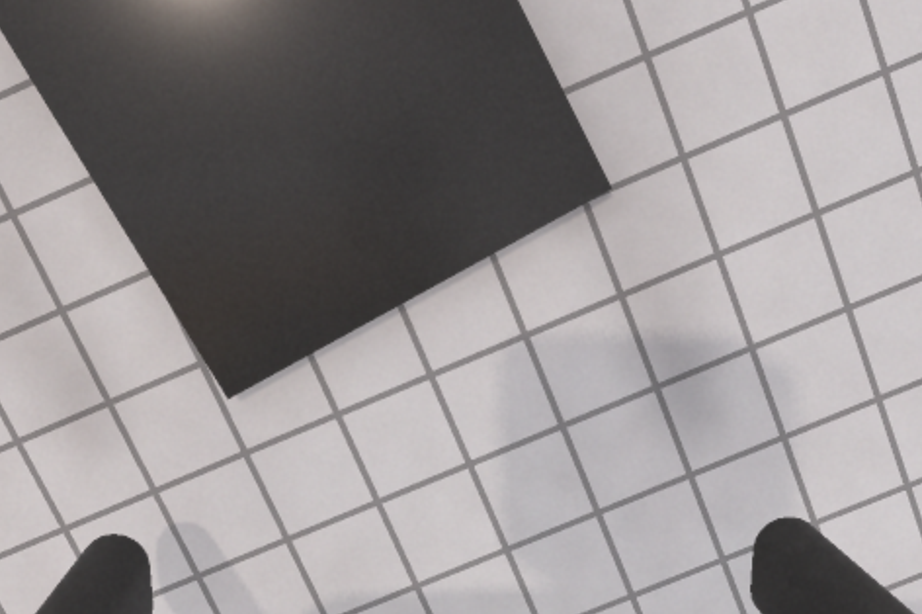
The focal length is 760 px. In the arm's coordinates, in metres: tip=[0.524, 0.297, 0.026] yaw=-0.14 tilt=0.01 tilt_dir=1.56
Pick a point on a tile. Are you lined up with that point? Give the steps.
Tile: at (303, 88)
Going straight down, the gripper lands at: (443, 517)
Offset right in the picture ≈ -0.024 m
Offset up in the picture ≈ 0.082 m
Picture right, in the arm's axes = (cos(yaw), sin(yaw)) = (cos(-0.14), sin(-0.14)) = (0.990, -0.140)
Picture up, in the arm's axes = (-sin(yaw), cos(yaw)) = (0.140, 0.990)
Move = offset right × picture right + offset up × picture up = -0.024 × (0.990, -0.140) + 0.082 × (0.140, 0.990) = (-0.012, 0.085) m
Target = tip + move = (0.524, 0.297) + (-0.012, 0.085) = (0.512, 0.382) m
Length of the move = √((-0.012)² + 0.085²) = 0.086 m
Lined up (within 0.02 m)? 0.086 ≥ 0.02, so no
